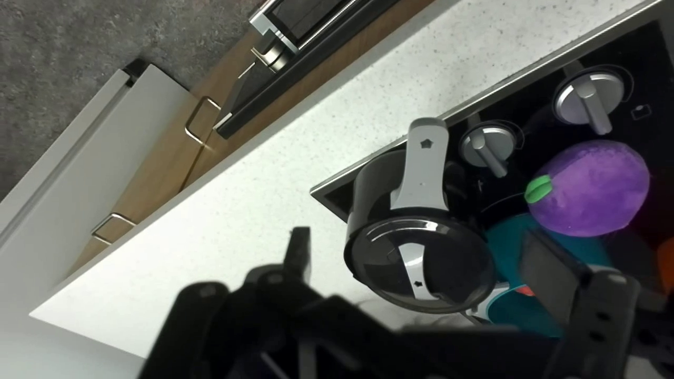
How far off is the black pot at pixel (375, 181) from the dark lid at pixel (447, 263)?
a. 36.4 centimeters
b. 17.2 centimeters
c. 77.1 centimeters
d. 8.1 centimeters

d

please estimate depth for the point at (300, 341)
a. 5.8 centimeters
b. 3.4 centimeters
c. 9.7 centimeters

c

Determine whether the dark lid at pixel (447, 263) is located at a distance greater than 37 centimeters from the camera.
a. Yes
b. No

b

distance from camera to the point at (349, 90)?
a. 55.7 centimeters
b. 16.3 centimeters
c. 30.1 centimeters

c

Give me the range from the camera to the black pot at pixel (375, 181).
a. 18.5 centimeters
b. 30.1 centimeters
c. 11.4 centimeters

b

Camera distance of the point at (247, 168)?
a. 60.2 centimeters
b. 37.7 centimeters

b

